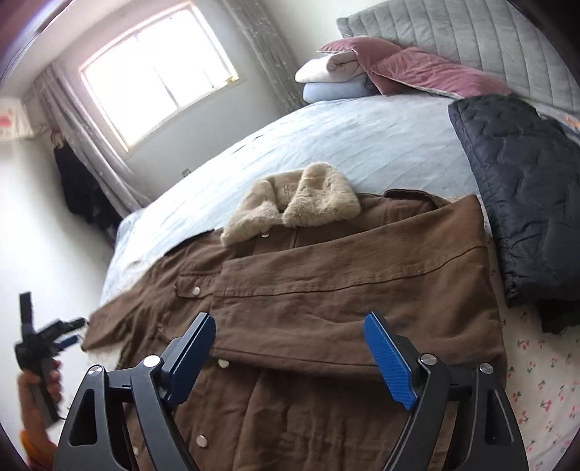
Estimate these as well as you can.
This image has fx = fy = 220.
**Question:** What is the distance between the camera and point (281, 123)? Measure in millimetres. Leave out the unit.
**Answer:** 1143

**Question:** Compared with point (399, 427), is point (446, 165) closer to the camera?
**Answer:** no

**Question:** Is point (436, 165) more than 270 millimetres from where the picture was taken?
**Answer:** yes

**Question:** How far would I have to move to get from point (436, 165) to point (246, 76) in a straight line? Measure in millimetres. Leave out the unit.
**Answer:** 2276

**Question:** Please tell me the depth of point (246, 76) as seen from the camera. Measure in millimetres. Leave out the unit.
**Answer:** 1734

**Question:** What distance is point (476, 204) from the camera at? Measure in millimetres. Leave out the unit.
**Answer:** 192

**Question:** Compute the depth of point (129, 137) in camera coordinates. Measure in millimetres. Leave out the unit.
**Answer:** 1583

